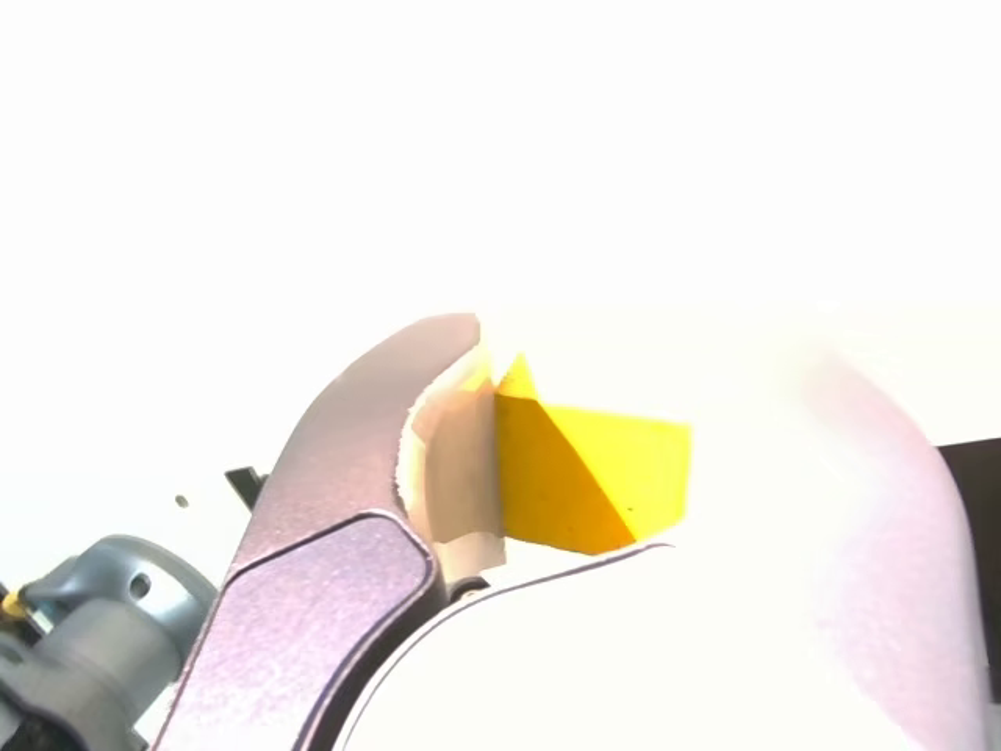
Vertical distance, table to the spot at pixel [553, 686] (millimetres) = 136
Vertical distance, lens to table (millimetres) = 168
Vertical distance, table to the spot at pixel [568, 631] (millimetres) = 131
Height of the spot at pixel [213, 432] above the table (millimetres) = 0
